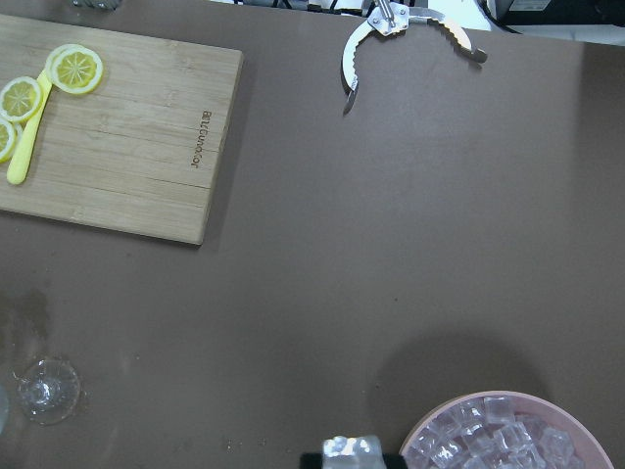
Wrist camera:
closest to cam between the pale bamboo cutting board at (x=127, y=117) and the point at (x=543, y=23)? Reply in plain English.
Going with the pale bamboo cutting board at (x=127, y=117).
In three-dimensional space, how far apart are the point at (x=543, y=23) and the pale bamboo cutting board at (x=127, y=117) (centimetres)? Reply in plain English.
They're about 58.2 centimeters apart.
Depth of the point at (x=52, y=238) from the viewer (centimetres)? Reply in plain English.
Close to 52.8 centimeters.
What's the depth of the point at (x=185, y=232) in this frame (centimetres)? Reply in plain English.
50.8 centimeters.
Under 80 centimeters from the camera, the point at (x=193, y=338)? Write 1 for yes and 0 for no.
1
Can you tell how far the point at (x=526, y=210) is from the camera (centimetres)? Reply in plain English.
51.8 centimeters.
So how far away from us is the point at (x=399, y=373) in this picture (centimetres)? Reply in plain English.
Its depth is about 49.1 centimeters.
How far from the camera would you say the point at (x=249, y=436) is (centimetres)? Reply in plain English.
Close to 48.4 centimeters.
